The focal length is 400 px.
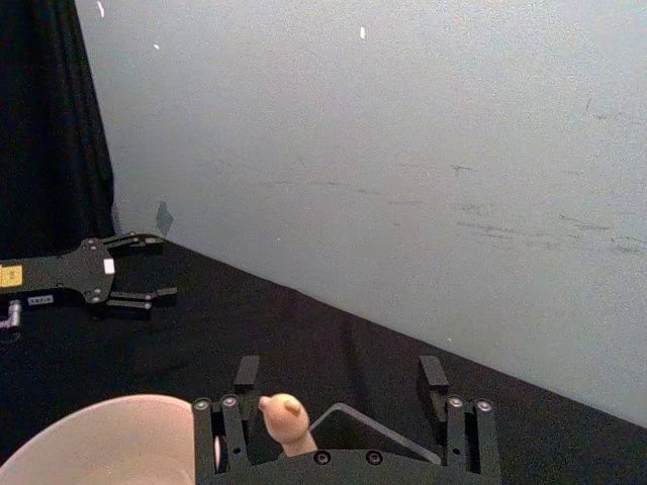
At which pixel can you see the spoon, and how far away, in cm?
(284, 421), 16.9 cm

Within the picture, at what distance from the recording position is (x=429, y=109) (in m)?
0.43

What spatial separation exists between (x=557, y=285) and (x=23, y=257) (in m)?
1.04

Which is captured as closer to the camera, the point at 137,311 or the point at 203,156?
the point at 137,311

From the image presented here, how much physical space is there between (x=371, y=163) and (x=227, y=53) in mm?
291

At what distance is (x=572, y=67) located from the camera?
0.34 metres

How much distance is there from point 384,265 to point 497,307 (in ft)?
0.47

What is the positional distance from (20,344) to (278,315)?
321mm

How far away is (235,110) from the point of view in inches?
24.18

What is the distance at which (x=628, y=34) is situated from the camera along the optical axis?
0.31 meters

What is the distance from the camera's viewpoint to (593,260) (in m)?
0.37

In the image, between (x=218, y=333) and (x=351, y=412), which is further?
(x=218, y=333)

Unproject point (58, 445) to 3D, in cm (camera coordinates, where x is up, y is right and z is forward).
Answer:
(-13.9, -18.1, 27.1)

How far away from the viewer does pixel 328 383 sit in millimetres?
424

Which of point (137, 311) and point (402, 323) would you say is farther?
point (402, 323)

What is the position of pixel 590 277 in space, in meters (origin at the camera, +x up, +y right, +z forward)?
(-0.033, 0.255, 0.373)

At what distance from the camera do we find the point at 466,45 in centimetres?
38.6

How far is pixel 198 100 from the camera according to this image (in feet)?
2.17
